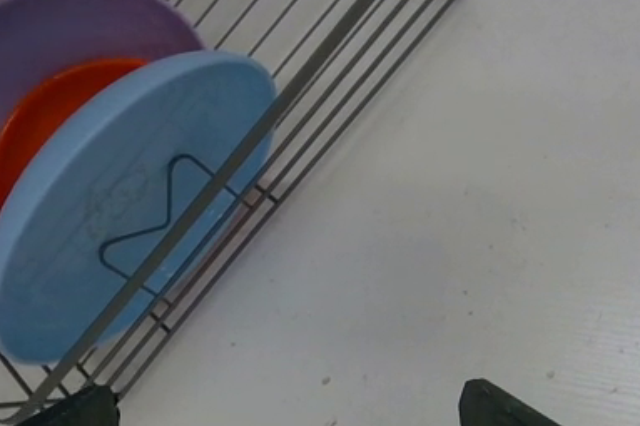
Vertically in the frame, which direction is the lavender plate at (49,25) from the blue plate at (131,179): down or up?
up
Looking across the image horizontally, which side of the gripper fingers is the blue plate at (131,179) on?
left
Tell me: right or left, which direction moves the gripper away from the orange plate at (60,96)?
right
On screen, must the blue plate at (131,179) move down or up to reach the orange plate at (60,96)?
up
Which way must the lavender plate at (49,25) move to be centred horizontally in the photo, right or left?
right
